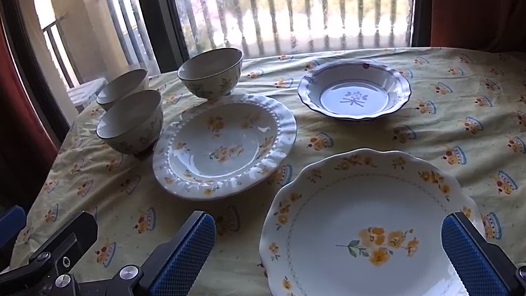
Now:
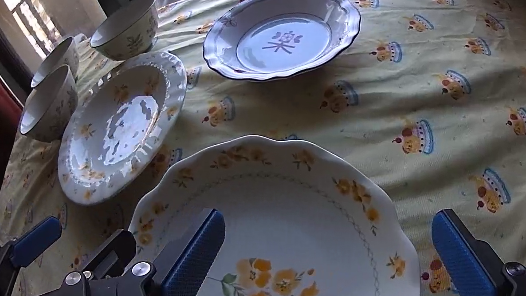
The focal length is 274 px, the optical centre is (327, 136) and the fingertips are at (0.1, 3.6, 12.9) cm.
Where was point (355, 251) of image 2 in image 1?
[437, 214]
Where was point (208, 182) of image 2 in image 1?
[332, 180]
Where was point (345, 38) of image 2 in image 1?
[403, 96]
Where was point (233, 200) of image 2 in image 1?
[350, 191]
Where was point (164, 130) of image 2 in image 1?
[287, 146]
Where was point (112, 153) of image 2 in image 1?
[217, 166]
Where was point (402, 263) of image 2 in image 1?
[469, 211]
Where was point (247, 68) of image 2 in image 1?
[335, 114]
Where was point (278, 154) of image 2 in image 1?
[382, 160]
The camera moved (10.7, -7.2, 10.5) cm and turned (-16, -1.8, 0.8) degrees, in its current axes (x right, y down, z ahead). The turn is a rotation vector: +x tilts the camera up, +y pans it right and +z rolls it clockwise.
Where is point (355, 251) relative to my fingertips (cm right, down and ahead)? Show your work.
Same point in image 1: (437, 214)
Lens distortion: large, but it has little effect on this depth
Without the rotation = (437, 214) rotated by (16, 1.8, -0.8) degrees = (443, 134)
Disparity in y = 134 - 251 = -117 px
Pixels from centre = 134 - 136 = -2 px
Depth = (focal length * move down - pixels from centre * move ahead) / disparity = (274 * (-7.2) - (-2) * 10.5) / (-117) = (-1972.8 - (-21)) / (-117) = -1951.8 / (-117) = 16.7 cm
Right of the camera: about 1.8 cm
Down from the camera: about 7.5 cm
Offset = (right, down, depth) - fingertips = (1.8, 7.5, 16.7) - (0.1, 3.6, 12.9) = (1.7, 3.9, 3.8) cm
Would the fingertips close on that exact spot? no
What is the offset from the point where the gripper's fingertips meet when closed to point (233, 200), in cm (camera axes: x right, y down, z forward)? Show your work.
Same point in image 1: (350, 191)
Lens distortion: small
Without the rotation = (350, 191) rotated by (16, 1.8, -0.8) degrees = (359, 113)
Disparity in x = 359 - 233 = 126 px
Pixels from centre = 359 - 327 = 32 px
Depth = (focal length * move right - pixels from centre * move ahead) / disparity = (274 * 10.7 - 32 * 10.5) / 126 = (2931.8 - 336) / 126 = 2595.8 / 126 = 20.6 cm
Right of the camera: about -7.6 cm
Down from the camera: about 5.1 cm
Offset = (right, down, depth) - fingertips = (-7.6, 5.1, 20.6) - (0.1, 3.6, 12.9) = (-7.7, 1.5, 7.7) cm
Would the fingertips close on that exact spot? no
